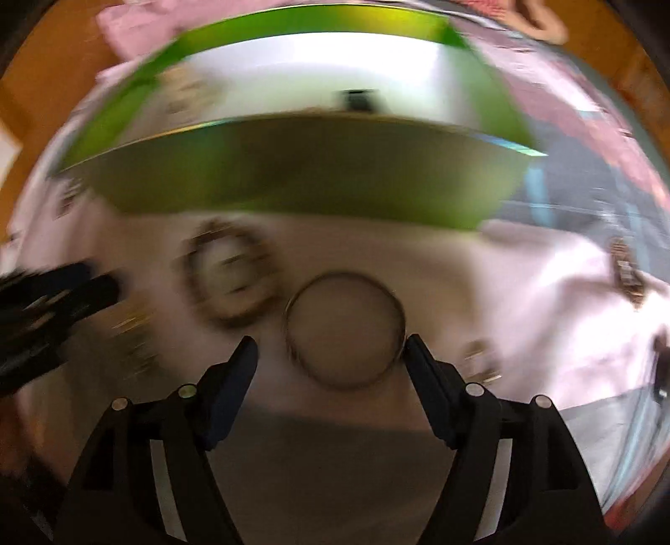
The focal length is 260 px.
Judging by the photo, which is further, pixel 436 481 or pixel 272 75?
pixel 272 75

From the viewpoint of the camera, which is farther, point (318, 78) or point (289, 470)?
point (318, 78)

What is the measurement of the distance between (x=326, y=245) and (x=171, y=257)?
3.89 inches

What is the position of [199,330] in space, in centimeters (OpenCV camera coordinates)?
(-7.2, 3.1, 12.6)

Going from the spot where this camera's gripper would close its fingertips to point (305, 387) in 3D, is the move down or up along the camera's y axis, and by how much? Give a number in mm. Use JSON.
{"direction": "down", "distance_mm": 19}

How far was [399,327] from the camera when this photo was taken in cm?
12.2

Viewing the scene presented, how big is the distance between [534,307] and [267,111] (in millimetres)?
238

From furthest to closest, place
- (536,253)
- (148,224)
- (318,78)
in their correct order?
(318,78), (148,224), (536,253)

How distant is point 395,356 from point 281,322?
59mm

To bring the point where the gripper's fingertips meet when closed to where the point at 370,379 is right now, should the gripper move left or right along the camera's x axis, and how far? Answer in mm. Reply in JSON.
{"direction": "right", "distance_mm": 18}

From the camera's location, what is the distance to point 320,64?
7.77 inches

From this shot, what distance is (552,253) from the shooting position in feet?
0.407

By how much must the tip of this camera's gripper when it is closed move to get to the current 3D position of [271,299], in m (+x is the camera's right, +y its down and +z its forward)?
(-0.032, -0.023, 0.000)

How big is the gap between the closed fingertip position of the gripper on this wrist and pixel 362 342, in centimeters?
1.6

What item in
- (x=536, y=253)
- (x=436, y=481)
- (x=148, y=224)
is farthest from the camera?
(x=148, y=224)

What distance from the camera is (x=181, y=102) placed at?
0.186 m

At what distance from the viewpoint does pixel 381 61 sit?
0.189 m

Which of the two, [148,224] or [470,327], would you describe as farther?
[148,224]

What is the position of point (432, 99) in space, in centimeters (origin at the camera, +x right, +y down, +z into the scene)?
(8.8, -15.0, 17.4)

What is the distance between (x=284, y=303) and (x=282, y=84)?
200 mm

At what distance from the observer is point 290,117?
7.4cm

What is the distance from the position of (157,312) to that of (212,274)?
4.5 centimetres

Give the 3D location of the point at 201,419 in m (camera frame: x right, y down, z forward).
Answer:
(-0.040, 0.045, 0.063)

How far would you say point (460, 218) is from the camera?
12.0 cm

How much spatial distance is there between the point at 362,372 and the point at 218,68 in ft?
1.048

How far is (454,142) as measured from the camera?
0.241 feet

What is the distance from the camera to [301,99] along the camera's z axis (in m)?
0.179
